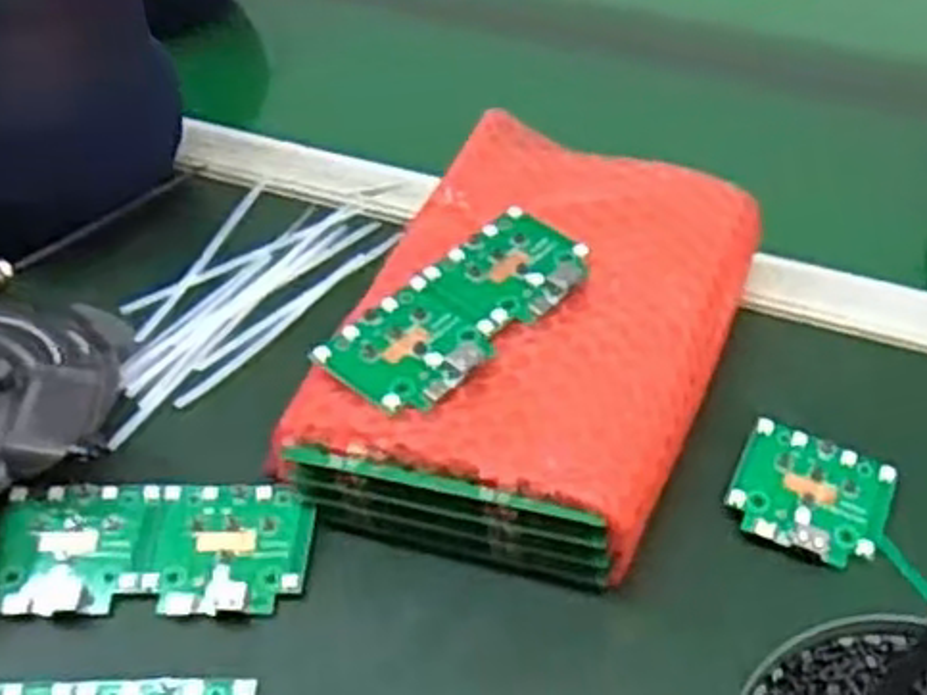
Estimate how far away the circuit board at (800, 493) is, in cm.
46.8
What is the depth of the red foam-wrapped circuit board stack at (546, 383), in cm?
50.4
